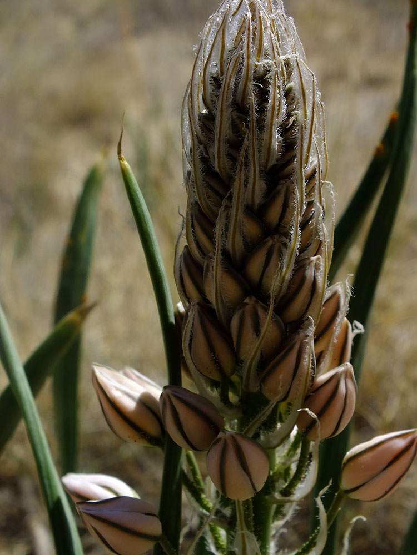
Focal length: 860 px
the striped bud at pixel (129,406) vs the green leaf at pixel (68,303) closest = the striped bud
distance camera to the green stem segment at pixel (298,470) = 5.1 inches
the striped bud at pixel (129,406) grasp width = 0.4 inches
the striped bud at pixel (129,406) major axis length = 0.6 inches
